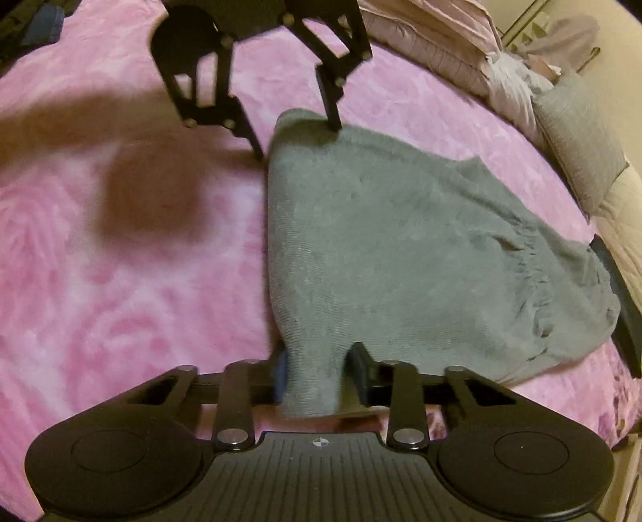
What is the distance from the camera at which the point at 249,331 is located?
0.148 metres

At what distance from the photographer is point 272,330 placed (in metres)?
0.150

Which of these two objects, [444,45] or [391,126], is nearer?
[391,126]

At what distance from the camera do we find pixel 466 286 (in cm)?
20.1

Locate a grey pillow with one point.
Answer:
[573, 133]

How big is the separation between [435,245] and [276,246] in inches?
4.72

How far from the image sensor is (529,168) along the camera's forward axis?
48.1 cm

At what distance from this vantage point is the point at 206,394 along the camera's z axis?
3.12 inches

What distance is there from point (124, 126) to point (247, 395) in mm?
211

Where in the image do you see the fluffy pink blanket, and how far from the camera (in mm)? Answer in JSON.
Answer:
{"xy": [120, 281], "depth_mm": 131}

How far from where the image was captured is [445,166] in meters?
0.252

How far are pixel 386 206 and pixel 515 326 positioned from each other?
0.145m

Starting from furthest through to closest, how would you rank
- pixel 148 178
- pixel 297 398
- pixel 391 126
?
1. pixel 391 126
2. pixel 148 178
3. pixel 297 398

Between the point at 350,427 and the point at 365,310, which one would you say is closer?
the point at 350,427

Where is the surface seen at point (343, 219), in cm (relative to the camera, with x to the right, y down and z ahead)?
(2.0, -3.6, 18.5)

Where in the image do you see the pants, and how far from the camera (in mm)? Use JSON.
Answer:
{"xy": [401, 240], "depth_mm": 198}

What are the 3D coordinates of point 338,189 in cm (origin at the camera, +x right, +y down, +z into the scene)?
(1.8, -5.8, 19.4)

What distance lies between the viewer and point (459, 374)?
0.270 ft

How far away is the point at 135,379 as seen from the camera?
116 millimetres

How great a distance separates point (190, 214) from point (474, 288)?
0.204m
